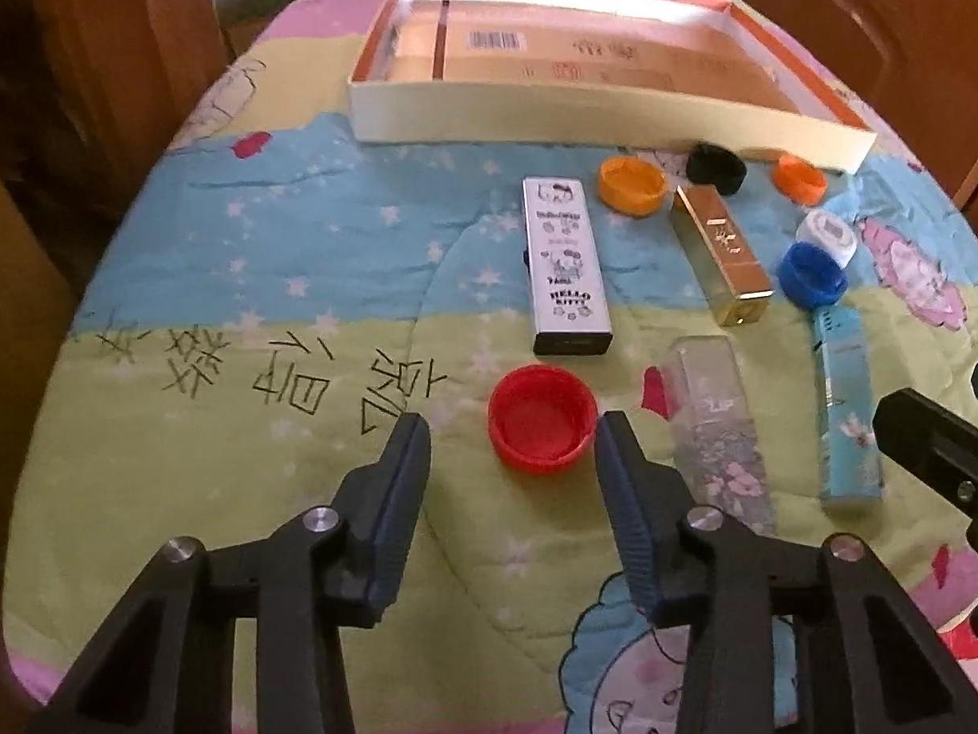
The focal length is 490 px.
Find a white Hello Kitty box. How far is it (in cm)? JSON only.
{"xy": [566, 264], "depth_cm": 17.0}
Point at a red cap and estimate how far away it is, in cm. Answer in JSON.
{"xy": [542, 416], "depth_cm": 14.1}
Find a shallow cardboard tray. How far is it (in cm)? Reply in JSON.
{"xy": [599, 115], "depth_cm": 21.9}
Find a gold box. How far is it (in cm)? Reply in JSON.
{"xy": [723, 244], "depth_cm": 17.4}
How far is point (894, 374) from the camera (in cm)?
16.0
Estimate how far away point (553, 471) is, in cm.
13.0
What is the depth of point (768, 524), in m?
0.107
